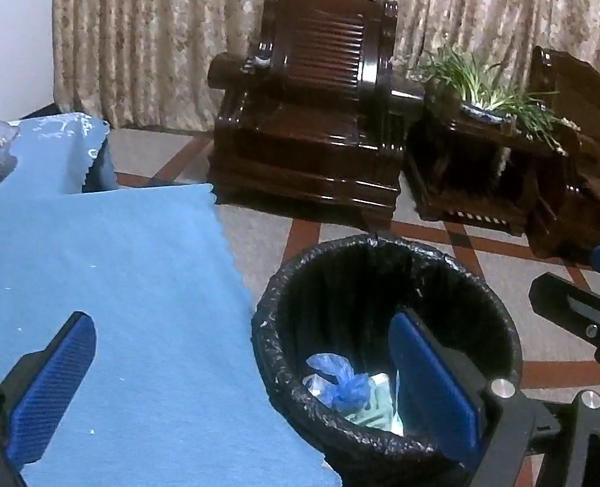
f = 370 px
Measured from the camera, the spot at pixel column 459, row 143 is 5 feet away.
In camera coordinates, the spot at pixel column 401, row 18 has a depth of 6 feet.
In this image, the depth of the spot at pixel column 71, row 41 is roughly 6 feet.
